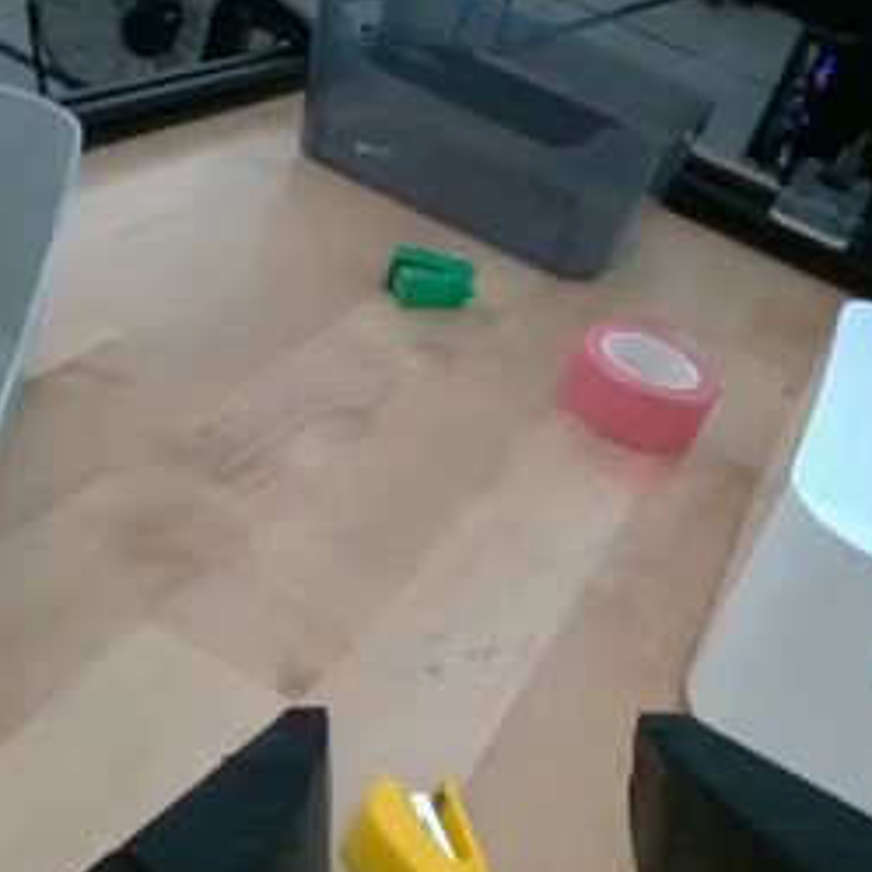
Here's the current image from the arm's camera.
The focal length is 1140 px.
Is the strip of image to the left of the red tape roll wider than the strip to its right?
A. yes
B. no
A
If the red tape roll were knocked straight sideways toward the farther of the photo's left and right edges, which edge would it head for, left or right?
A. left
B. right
A
